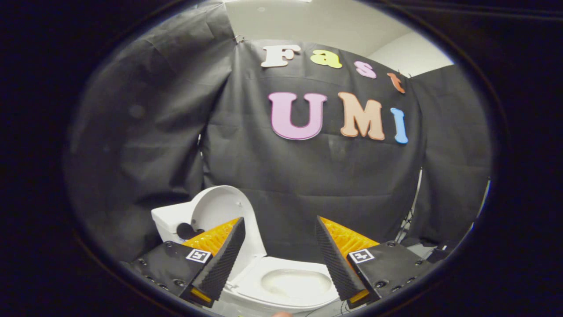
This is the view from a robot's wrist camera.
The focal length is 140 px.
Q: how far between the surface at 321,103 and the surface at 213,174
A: about 0.737 m
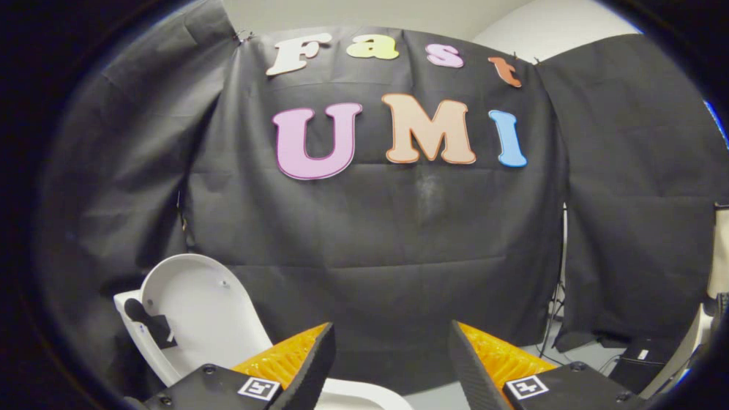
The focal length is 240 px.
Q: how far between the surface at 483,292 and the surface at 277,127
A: about 1.004 m
